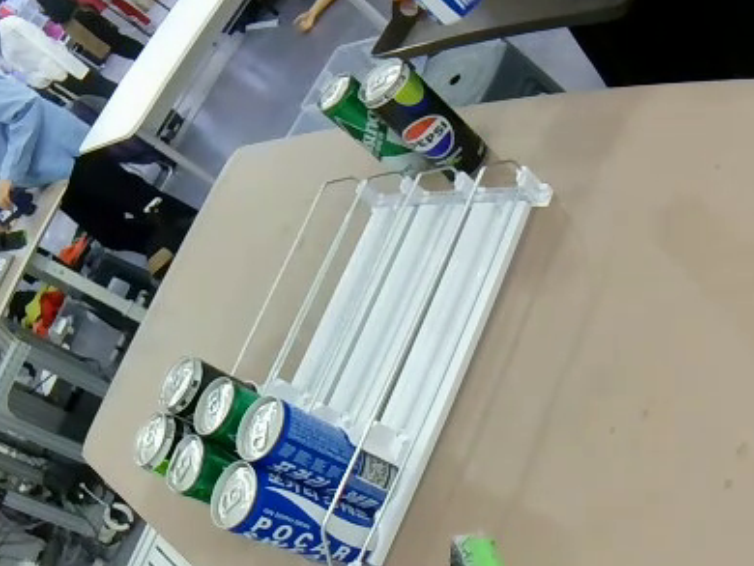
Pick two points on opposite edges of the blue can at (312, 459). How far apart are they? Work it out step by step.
Actual size: about 5.2 cm
Opposite edges: (301, 484), (330, 423)
Size in the image = sqrt((330 - 301)^2 + (484 - 423)^2) = 68 px
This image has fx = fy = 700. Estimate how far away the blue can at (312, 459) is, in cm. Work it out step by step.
Depth = focal length * actual size / size in the image = 700 * 5.2 / 68 = 53.5 cm
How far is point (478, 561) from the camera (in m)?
0.130
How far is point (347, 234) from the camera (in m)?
0.808
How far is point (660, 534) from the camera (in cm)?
40.2
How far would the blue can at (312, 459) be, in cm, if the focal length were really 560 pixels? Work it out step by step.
Depth = focal length * actual size / size in the image = 560 * 5.2 / 68 = 42.8 cm
